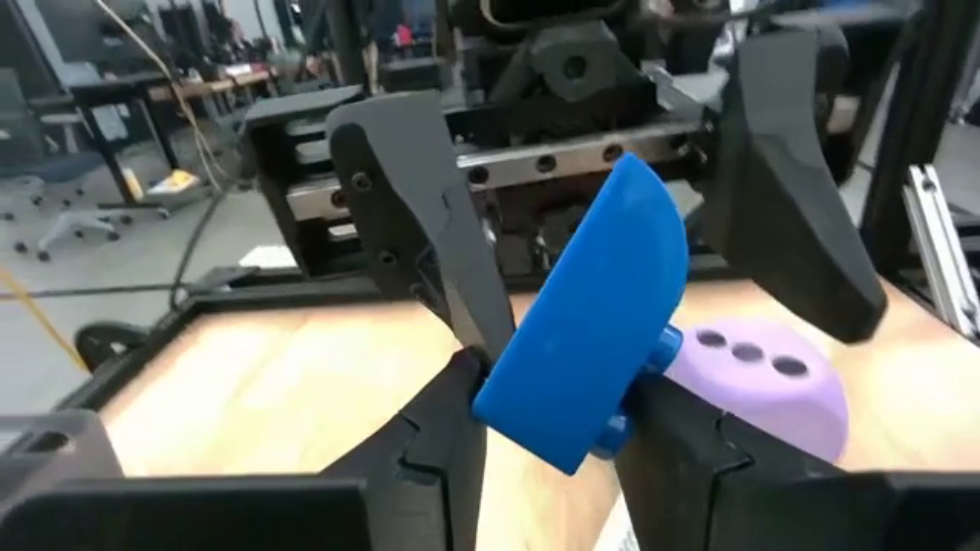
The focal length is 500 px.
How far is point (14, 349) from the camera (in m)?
2.218
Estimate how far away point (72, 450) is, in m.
0.277
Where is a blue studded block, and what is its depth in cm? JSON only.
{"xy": [590, 331], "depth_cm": 8.2}
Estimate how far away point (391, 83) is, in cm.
86.0
